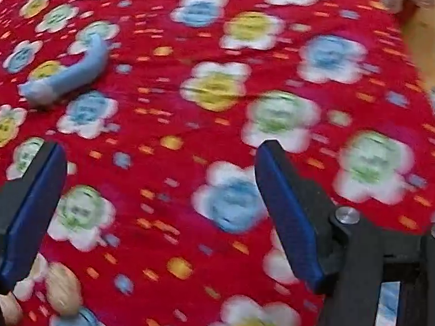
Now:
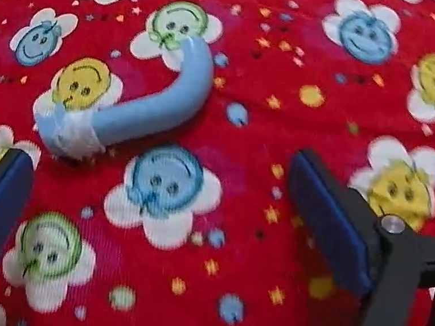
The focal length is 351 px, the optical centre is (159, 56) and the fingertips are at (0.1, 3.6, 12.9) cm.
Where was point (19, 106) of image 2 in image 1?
[12, 93]
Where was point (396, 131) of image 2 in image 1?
[213, 57]
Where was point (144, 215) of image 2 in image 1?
[77, 125]
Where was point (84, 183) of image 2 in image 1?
[48, 118]
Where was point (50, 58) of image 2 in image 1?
[28, 65]
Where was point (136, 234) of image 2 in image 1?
[74, 135]
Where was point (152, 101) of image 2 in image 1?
[76, 67]
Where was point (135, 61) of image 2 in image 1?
[72, 56]
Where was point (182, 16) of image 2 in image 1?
[96, 28]
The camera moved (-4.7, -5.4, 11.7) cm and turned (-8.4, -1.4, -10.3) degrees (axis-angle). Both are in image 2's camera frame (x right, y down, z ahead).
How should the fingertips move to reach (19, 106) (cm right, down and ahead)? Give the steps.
Match in image 1: (12, 93)
Lens distortion: large, but it mostly cancels out here
With the camera's turn undone = (12, 93) rotated by (8.4, 1.4, 10.3) degrees = (22, 16)
Shift in y = 16 - 106 = -90 px
Pixels from centre = 16 - 56 = -40 px
Depth = (focal length * move down - pixels from centre * move ahead) / shift = (351 * (-5.4) - (-40) * 11.7) / (-90) = (-1895.4 - (-468)) / (-90) = -1427.4 / (-90) = 15.9 cm
Right of the camera ≈ -6.8 cm
Down from the camera ≈ 2.4 cm
Offset = (right, down, depth) - fingertips = (-6.8, 2.4, 15.9) - (0.1, 3.6, 12.9) = (-6.9, -1.2, 3.0) cm
If I closed now, would that point be between the fingertips? no
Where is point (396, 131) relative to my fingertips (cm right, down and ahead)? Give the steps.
Match in image 1: (213, 57)
Lens distortion: too large to triangulate
Depth ≈ 11.0 cm
Right of the camera ≈ 9.1 cm
Down from the camera ≈ 2.9 cm
Offset = (right, down, depth) - fingertips = (9.1, 2.9, 11.0) - (0.1, 3.6, 12.9) = (9.0, -0.7, -1.9) cm
If I closed now, would that point be between the fingertips? no
